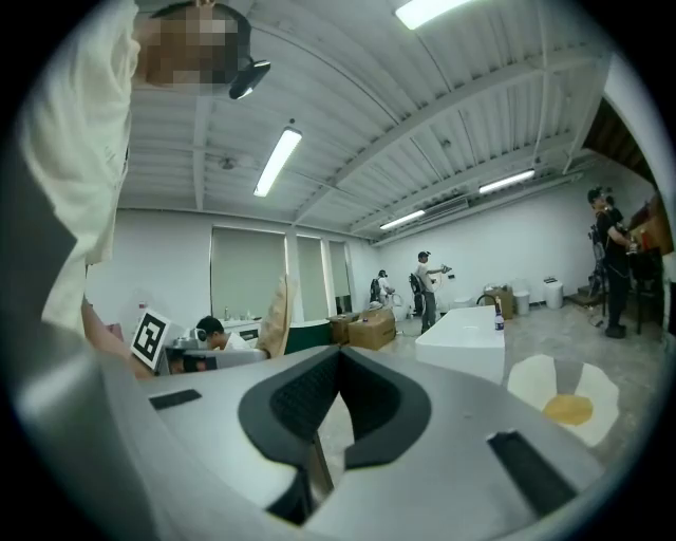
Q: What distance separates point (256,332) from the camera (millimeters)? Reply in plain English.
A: The z-distance from the camera to point (256,332) is 2345 millimeters.
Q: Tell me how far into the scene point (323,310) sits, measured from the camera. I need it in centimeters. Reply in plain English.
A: From where the picture was taken, point (323,310) is about 413.6 centimeters away.
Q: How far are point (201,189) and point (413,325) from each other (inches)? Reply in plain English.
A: The estimated distance from point (413,325) to point (201,189) is 207.0 inches.
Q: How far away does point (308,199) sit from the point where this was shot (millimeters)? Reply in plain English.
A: Point (308,199) lies at roughly 3129 millimeters from the camera.
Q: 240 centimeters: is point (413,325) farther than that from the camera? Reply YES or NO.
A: YES.
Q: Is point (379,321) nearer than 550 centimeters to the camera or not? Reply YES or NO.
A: YES.
